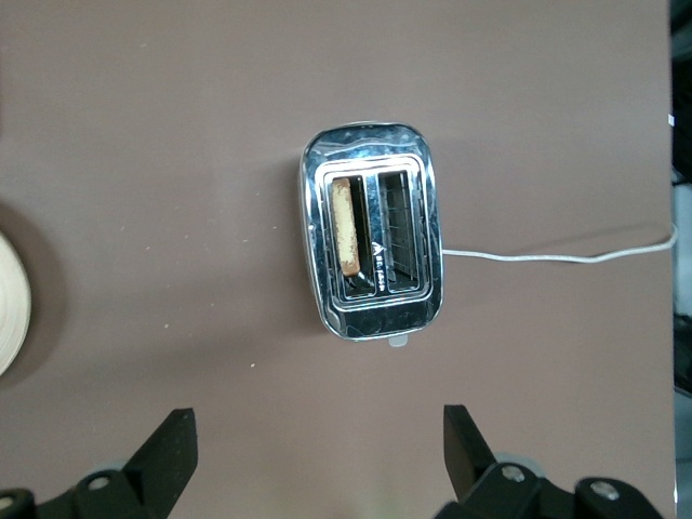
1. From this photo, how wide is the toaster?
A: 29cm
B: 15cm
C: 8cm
B
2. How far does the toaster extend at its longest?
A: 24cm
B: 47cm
A
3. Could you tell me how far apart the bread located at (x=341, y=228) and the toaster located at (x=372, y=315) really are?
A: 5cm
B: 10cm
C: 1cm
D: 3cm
B
